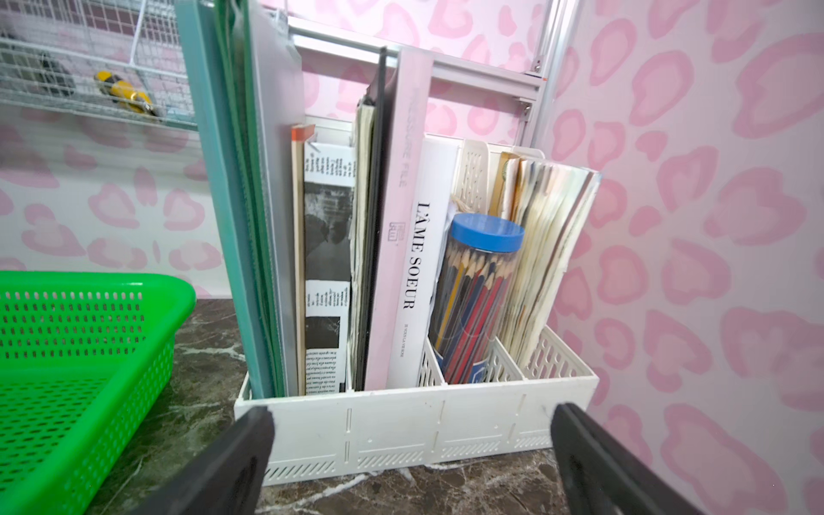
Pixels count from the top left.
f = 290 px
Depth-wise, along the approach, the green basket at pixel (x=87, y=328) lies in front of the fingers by 187 mm.
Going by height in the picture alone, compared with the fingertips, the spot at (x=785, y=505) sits lower.
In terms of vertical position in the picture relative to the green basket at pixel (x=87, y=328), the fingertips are further down.
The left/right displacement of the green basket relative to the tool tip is 358 mm left.
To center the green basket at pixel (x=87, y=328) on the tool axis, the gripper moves 358 mm left and 118 mm down.
